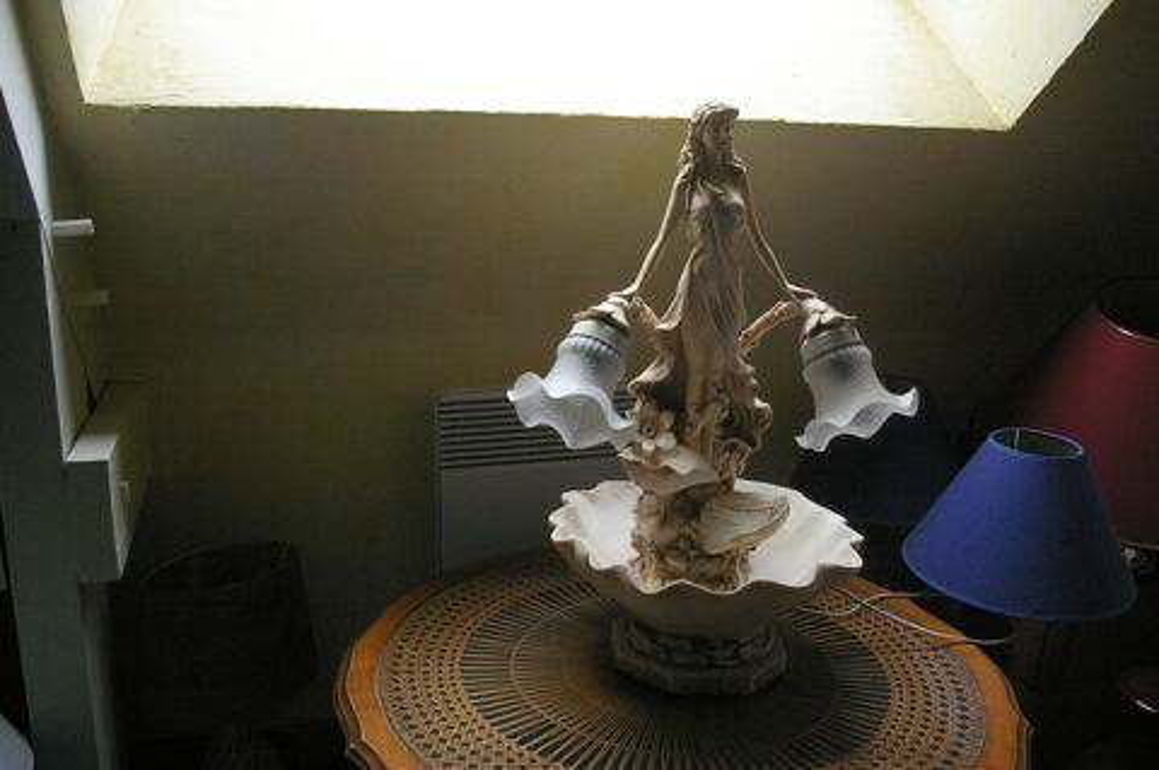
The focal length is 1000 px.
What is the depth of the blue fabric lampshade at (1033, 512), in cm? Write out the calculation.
Edge pixels: (901, 546), (1123, 548)
Physical span ≈ 24.8 cm
Span in pixels = √((1123 − 901)² + (548 − 546)²) = 222 px
Distance from the camera = focal length × physical span ÷ span in pixels = 1000 × 24.8 ÷ 222 = 111.7 cm
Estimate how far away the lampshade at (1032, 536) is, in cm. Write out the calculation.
Edge pixels: (901, 548), (1123, 548)
Physical span ≈ 24.8 cm
Span in pixels = 1123 − 901 = 222 px
Distance from the camera = focal length × physical span ÷ span in pixels = 1000 × 24.8 ÷ 222 = 111.7 cm
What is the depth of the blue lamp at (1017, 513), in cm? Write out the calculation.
Edge pixels: (901, 552), (1124, 552)
Physical span ≈ 25.0 cm
Span in pixels = 1124 − 901 = 223 px
Distance from the camera = focal length × physical span ÷ span in pixels = 1000 × 25.0 ÷ 223 = 112.1 cm
